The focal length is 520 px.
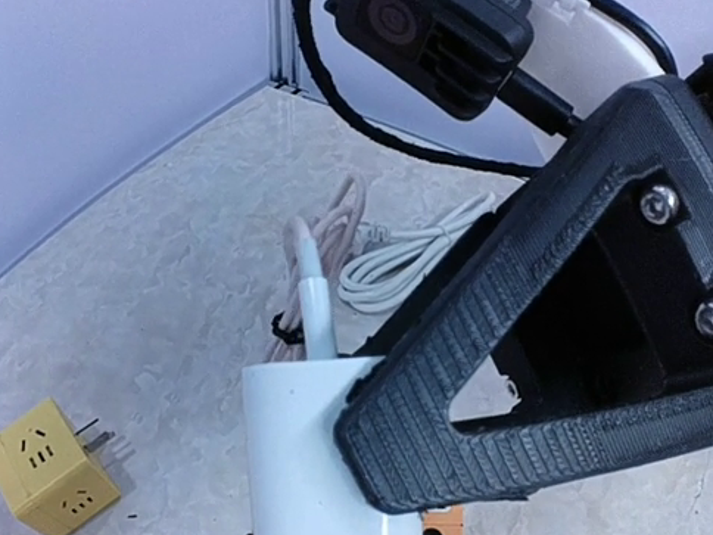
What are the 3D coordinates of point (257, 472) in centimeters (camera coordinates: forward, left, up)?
(7.1, 1.5, -3.0)

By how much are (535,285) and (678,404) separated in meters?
0.030

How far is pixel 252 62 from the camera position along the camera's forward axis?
64.8 cm

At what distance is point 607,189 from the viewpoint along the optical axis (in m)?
0.073

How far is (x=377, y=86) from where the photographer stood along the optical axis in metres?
0.660

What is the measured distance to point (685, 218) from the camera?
0.235ft

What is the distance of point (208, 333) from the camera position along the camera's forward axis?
386mm

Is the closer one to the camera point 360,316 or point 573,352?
point 573,352

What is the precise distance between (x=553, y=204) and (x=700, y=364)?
3.9 centimetres

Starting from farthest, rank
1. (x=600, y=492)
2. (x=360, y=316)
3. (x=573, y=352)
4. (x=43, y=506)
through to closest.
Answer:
(x=360, y=316) → (x=600, y=492) → (x=43, y=506) → (x=573, y=352)

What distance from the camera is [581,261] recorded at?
10.3 centimetres

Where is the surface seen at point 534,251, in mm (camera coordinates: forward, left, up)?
(71, -25, 2)

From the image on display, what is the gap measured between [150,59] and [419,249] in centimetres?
34.6

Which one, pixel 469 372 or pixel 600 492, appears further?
pixel 600 492

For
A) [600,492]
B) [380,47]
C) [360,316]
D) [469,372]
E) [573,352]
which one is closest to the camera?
[469,372]

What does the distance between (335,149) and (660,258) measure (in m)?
0.504

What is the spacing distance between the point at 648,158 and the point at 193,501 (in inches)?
12.43

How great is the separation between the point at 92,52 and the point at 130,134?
0.111m

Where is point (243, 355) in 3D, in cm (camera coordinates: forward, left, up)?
(37.5, 8.3, -6.5)

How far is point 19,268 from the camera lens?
418 millimetres

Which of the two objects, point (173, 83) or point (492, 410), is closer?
point (492, 410)

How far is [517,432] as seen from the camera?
66 mm

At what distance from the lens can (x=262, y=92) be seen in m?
0.642
